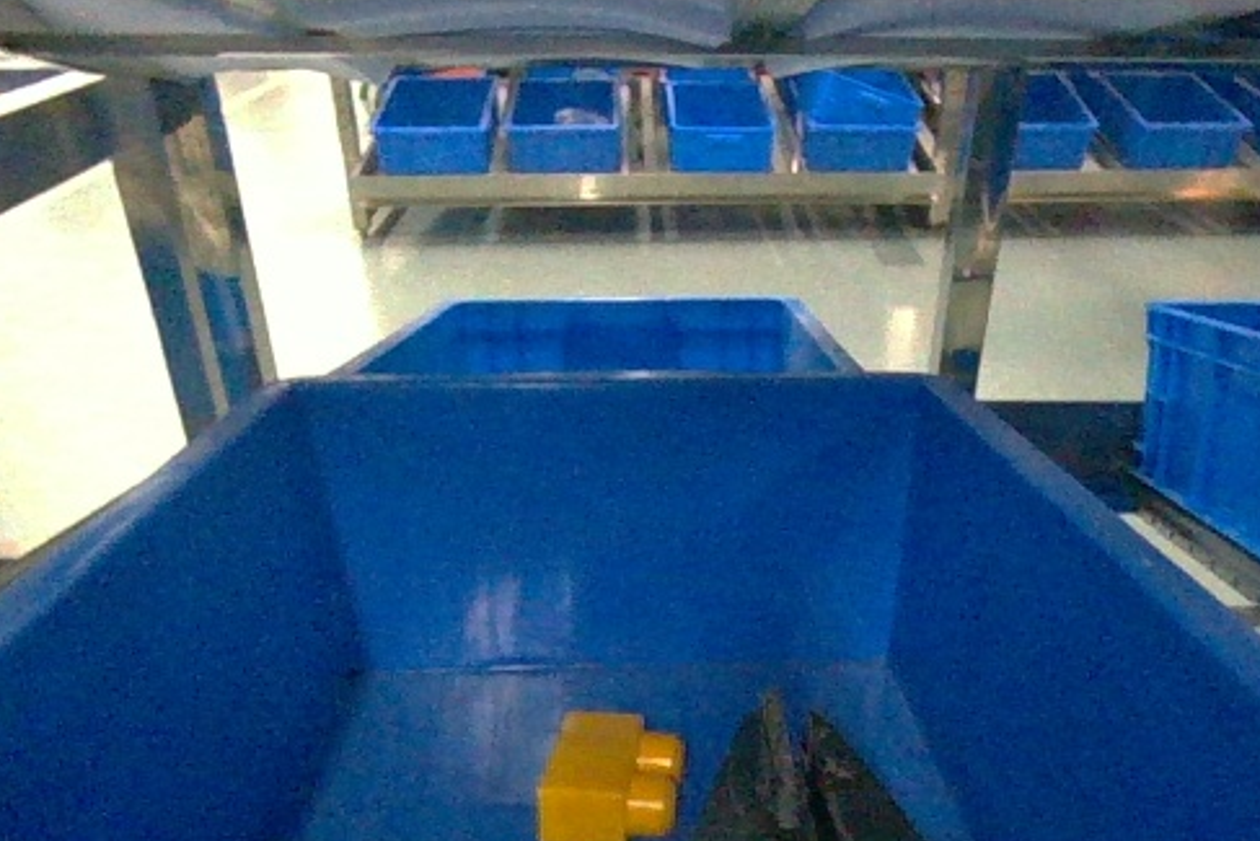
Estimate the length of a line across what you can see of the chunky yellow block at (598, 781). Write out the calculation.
Physical size: about 5.9 cm
Opposite edges: (542, 777), (676, 788)
Apparent size = sqrt((676 - 542)^2 + (788 - 777)^2) = 134 px
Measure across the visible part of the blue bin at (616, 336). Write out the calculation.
Physical size: about 32.9 cm
Opposite edges: (386, 340), (828, 334)
Apparent size = sqrt((828 - 386)^2 + (340 - 334)^2) = 442 px
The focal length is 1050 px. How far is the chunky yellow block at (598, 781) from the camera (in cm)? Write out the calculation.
Depth = focal length * physical size / apparent size = 1050 * 5.9 / 134 = 46.2 cm
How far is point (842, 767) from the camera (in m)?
0.089
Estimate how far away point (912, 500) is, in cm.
56.5
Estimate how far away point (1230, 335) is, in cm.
83.4
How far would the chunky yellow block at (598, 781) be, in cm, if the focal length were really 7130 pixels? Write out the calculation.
Depth = focal length * physical size / apparent size = 7130 * 5.9 / 134 = 313.9 cm
